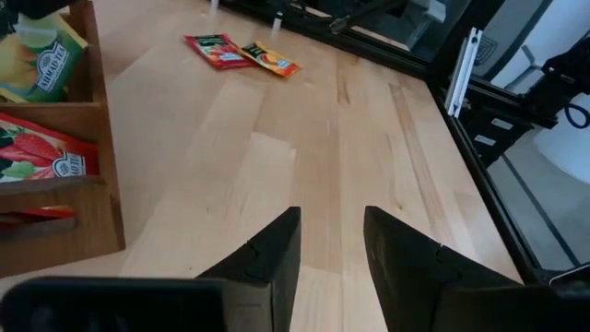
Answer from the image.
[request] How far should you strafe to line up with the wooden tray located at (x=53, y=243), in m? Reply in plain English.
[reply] Approximately 0.132 m to the left.
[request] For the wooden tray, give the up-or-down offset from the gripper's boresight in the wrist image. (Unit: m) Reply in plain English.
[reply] Move 0.030 m down.
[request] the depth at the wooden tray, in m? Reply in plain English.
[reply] That's 0.148 m.
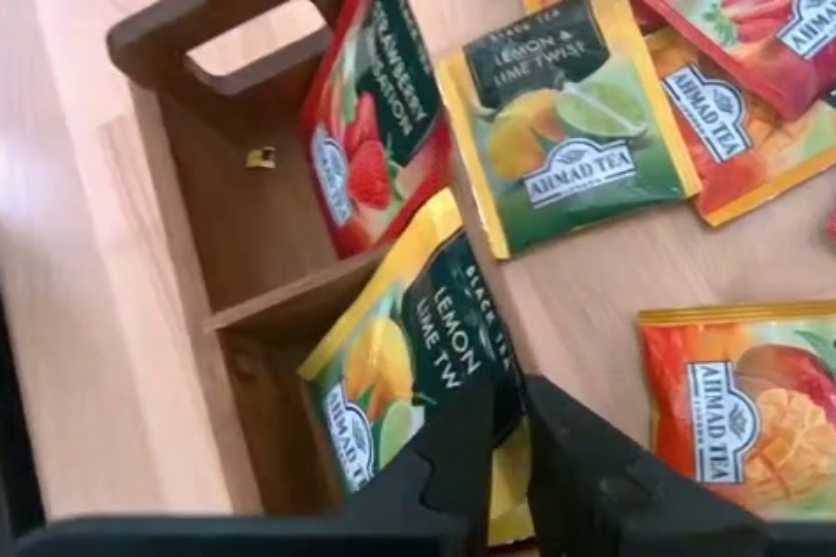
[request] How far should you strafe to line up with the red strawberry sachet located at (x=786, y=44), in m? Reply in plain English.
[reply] Approximately 0.088 m to the right.
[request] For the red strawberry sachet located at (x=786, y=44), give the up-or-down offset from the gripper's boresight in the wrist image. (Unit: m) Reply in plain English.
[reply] Move 0.072 m up.
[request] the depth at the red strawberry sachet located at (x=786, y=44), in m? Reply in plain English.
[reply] That's 0.168 m.
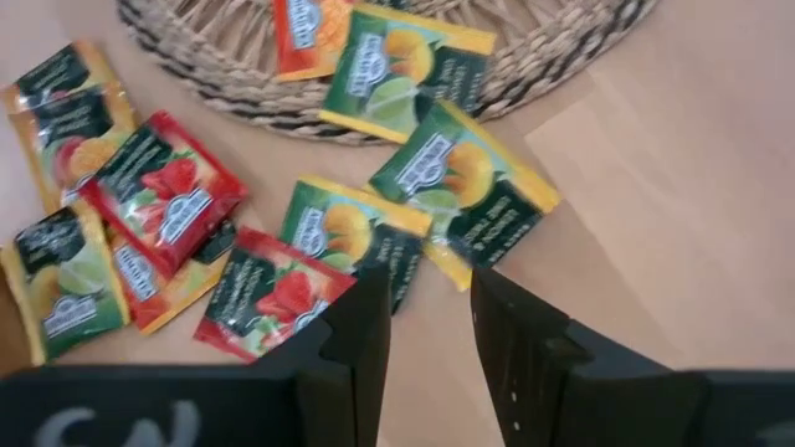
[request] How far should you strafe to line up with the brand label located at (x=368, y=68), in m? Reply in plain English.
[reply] Approximately 0.026 m to the left.
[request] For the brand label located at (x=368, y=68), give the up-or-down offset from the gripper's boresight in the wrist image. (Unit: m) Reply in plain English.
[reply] Move 0.057 m up.
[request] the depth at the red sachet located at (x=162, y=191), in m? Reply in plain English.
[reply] That's 0.217 m.
